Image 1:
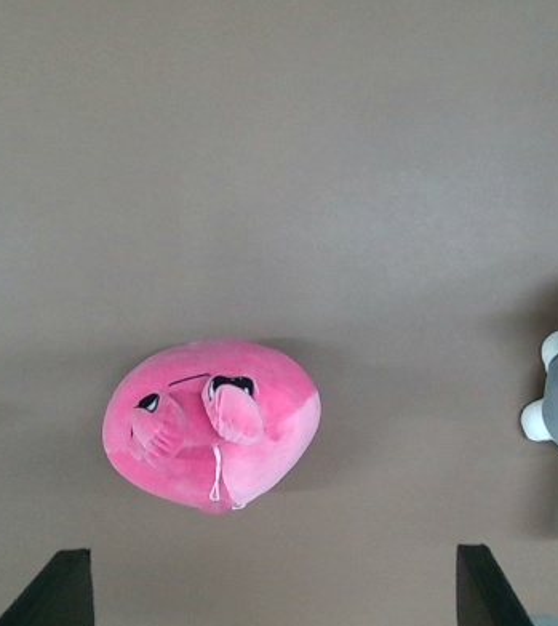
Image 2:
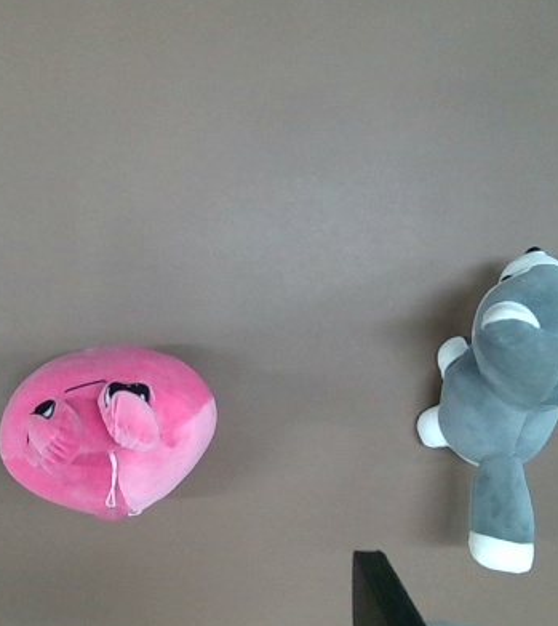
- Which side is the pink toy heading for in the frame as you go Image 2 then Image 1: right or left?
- Right.
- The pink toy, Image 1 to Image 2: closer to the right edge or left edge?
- Left edge.
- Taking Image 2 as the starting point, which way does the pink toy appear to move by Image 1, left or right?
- Right.
